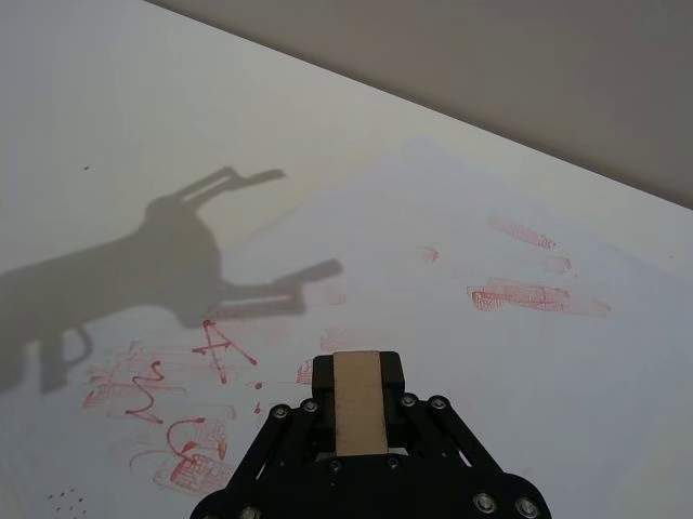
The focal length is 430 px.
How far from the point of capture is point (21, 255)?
0.814 ft

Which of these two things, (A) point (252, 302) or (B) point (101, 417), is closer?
(B) point (101, 417)

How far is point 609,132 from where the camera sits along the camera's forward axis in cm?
29.6

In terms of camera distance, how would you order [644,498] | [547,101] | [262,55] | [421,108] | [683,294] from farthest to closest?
[262,55], [421,108], [547,101], [683,294], [644,498]

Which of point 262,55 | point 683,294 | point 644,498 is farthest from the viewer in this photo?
point 262,55

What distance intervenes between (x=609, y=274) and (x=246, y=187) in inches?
9.00

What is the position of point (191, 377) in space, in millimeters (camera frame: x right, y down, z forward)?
(-72, 56, 200)

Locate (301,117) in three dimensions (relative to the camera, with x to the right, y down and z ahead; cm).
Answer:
(-3.3, -11.1, 33.1)

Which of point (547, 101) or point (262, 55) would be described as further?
point (262, 55)

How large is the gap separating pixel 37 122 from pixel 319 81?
0.728ft

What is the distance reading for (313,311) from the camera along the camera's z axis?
0.226 metres

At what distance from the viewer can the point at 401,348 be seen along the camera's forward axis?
21.4 centimetres

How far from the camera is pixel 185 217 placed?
265 millimetres

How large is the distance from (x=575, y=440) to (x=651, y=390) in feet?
0.169

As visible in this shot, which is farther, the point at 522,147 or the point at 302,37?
the point at 302,37

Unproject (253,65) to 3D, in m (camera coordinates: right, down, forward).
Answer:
(-0.080, -0.173, 0.377)

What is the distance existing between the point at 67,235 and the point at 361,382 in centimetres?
21.2

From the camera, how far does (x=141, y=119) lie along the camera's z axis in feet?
1.061

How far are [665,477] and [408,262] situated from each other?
15.1 cm

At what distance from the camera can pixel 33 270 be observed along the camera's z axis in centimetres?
24.1

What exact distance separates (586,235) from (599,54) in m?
0.117

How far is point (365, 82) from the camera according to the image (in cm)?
39.3

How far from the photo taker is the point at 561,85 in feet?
0.972
